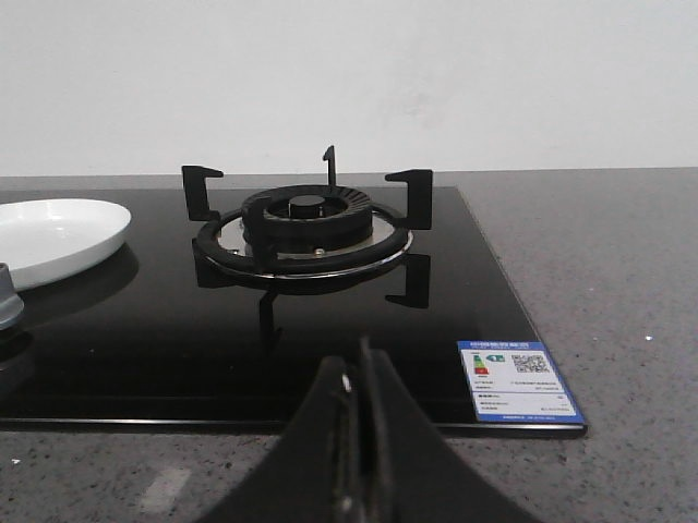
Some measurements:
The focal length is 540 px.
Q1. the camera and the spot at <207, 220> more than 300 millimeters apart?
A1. Yes

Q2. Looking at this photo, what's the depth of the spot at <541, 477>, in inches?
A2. 8.4 inches

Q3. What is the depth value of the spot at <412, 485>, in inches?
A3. 2.5 inches

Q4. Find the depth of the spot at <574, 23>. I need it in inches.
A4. 25.5 inches

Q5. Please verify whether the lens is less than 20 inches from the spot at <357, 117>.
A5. No

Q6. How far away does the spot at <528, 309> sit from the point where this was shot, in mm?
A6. 347 millimeters

